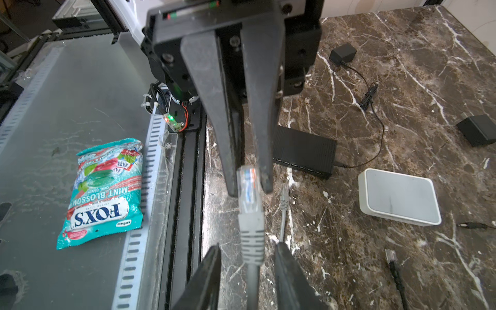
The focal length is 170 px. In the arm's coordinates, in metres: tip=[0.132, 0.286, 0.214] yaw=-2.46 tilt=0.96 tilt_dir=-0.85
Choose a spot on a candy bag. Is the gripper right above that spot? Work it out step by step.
Candy bag: pixel (104, 212)
Where the gripper would land: (246, 252)
Gap right in the image ≈ -0.244 m
Gap up in the image ≈ 0.056 m
Image right, in the arm's axes = (cos(yaw), sin(yaw)) = (cos(-2.46), sin(-2.46)) = (-0.777, -0.630)
Image up, in the arm's axes = (-sin(yaw), cos(yaw)) = (0.630, -0.777)
Move = gap right × image right + gap up × image up = -0.244 × (-0.777, -0.630) + 0.056 × (0.630, -0.777) = (0.225, 0.110) m
New position = tip + move = (0.132, 0.286) + (0.225, 0.110) = (0.357, 0.396) m
Distance to move = √(0.225² + 0.110²) = 0.250 m
Lined up (within 0.02 m)? 0.250 ≥ 0.02, so no
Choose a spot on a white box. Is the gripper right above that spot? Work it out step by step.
White box: pixel (396, 196)
Where the gripper would land: (246, 252)
Gap right in the image ≈ 0.228 m
Gap up in the image ≈ 0.074 m
Image right, in the arm's axes = (cos(yaw), sin(yaw)) = (cos(-2.46), sin(-2.46)) = (-0.777, -0.630)
Image up, in the arm's axes = (-sin(yaw), cos(yaw)) = (0.630, -0.777)
Move = gap right × image right + gap up × image up = 0.228 × (-0.777, -0.630) + 0.074 × (0.630, -0.777) = (-0.131, -0.201) m
New position = tip + move = (0.132, 0.286) + (-0.131, -0.201) = (0.001, 0.085) m
Distance to move = √((-0.131)² + (-0.201)²) = 0.240 m
Lined up (within 0.02 m)? 0.240 ≥ 0.02, so no
